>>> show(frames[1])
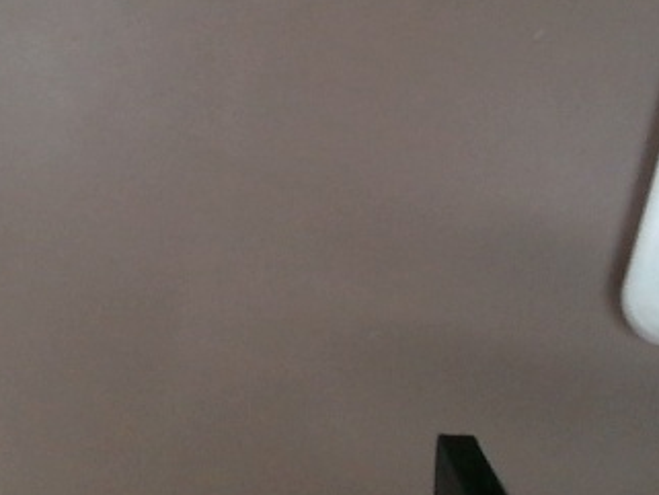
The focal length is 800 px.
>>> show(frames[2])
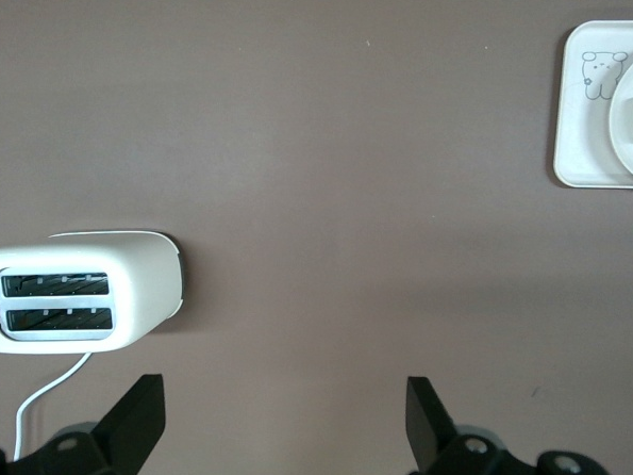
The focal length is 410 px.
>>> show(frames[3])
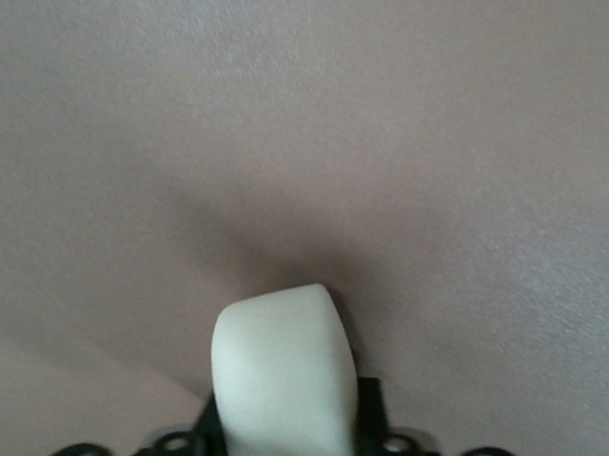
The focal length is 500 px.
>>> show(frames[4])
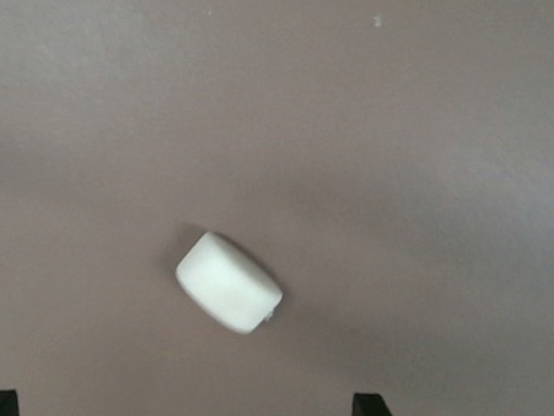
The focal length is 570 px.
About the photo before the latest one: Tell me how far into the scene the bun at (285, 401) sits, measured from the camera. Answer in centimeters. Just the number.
12.4
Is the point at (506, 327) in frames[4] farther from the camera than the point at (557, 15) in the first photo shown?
No.
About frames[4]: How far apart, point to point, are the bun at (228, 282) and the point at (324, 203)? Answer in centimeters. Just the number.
8.1
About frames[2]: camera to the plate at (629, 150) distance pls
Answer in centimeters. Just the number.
58.3
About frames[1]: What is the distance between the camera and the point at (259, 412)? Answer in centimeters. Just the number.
58.6
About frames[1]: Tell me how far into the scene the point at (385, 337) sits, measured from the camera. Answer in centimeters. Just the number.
58.8
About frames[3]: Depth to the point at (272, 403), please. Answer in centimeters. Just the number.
12.4
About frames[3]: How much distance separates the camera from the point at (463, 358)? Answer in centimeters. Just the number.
15.8
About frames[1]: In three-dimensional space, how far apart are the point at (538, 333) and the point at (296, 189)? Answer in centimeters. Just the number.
20.4
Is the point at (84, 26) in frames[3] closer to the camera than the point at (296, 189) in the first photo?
Yes.
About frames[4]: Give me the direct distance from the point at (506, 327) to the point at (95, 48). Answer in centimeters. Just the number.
32.4
